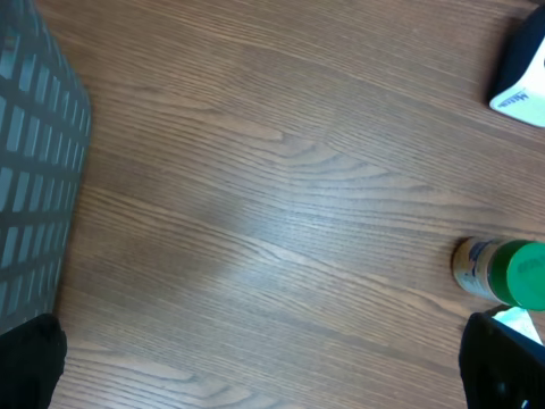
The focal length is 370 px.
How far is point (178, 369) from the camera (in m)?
0.398
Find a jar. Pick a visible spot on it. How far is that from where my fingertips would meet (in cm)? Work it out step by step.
Where the fingertips would meet: pixel (241, 336), depth ≈ 9.5 cm
Jar: pixel (513, 272), depth ≈ 34.3 cm
Forward = object depth - fingertip depth = 34.3 - 9.5 = 24.8 cm
Right of the fingertips ≈ 25.3 cm
Down from the fingertips ≈ 2.9 cm
Straight-line distance = √(forward² + right² + down²) = √(24.8² + 25.3² + 2.9²) = 35.5 cm
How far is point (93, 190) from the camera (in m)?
0.397
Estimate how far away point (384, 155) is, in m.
0.424
